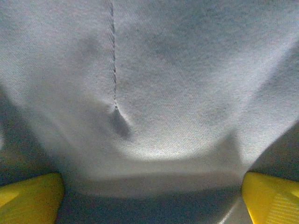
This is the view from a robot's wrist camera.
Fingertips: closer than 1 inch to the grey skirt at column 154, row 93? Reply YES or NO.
NO
